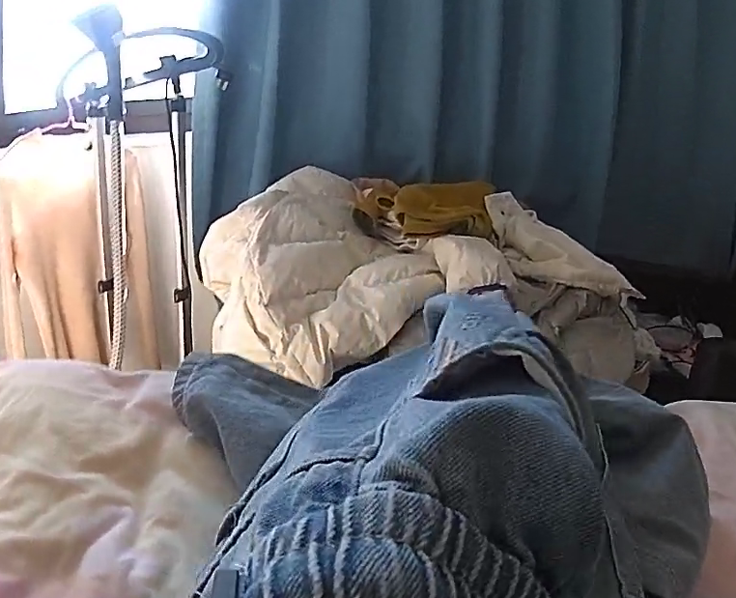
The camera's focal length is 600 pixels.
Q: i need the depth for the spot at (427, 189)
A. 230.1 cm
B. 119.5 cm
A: B
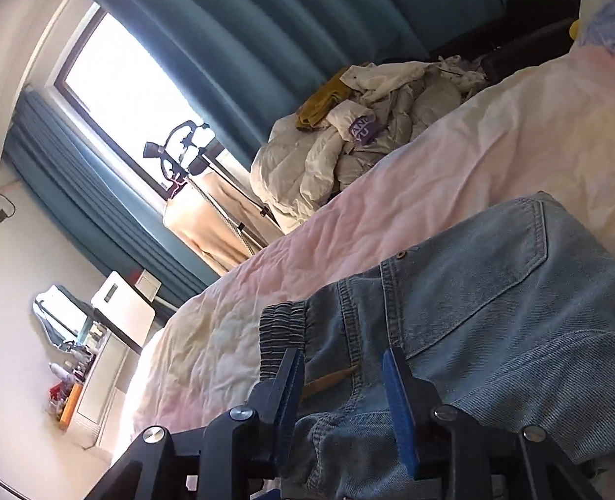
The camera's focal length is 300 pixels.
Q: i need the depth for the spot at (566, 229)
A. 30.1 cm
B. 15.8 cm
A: B
